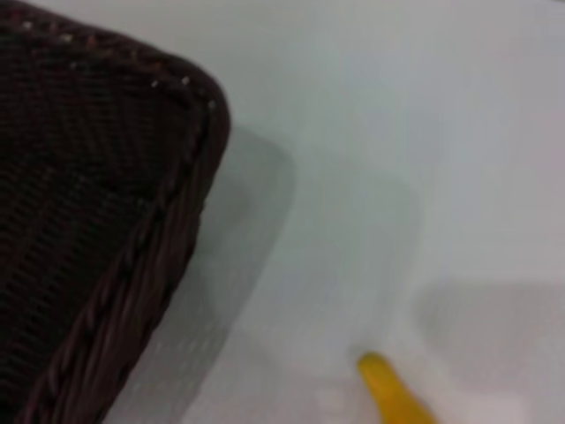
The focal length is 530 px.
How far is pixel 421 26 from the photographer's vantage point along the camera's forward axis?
13.66 inches

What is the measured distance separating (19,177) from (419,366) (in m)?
0.240

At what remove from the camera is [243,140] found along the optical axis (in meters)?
0.321

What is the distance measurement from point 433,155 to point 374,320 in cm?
10.4

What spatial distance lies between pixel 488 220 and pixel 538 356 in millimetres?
75

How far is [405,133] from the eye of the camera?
32.0cm

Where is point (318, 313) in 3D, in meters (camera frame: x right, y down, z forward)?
(0.016, 0.053, 0.285)

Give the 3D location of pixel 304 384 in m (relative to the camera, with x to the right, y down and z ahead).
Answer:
(0.008, 0.087, 0.273)

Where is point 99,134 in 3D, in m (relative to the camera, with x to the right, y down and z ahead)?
(-0.095, -0.039, 0.270)

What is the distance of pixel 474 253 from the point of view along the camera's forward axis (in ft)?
0.968

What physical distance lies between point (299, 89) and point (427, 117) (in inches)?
3.14

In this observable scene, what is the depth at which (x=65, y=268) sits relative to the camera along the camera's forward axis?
288 millimetres

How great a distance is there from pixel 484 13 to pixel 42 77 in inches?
10.58

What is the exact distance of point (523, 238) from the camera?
298 mm

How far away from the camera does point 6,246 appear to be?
11.41 inches

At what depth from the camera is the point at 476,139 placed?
0.319 metres

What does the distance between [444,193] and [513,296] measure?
66 millimetres

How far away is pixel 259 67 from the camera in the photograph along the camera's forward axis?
0.338 metres
